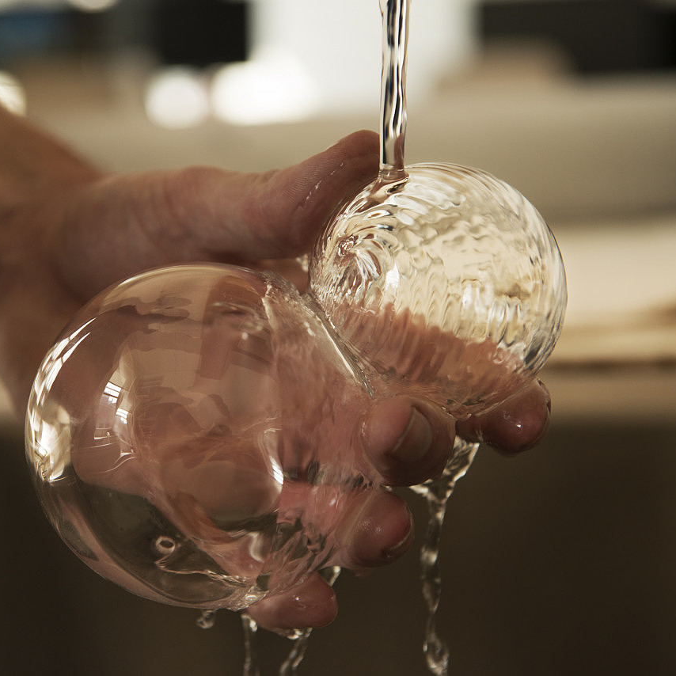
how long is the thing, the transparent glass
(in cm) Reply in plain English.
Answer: Around 17.0 cm, longest side.
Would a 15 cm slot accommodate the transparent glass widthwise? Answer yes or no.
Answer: Yes.
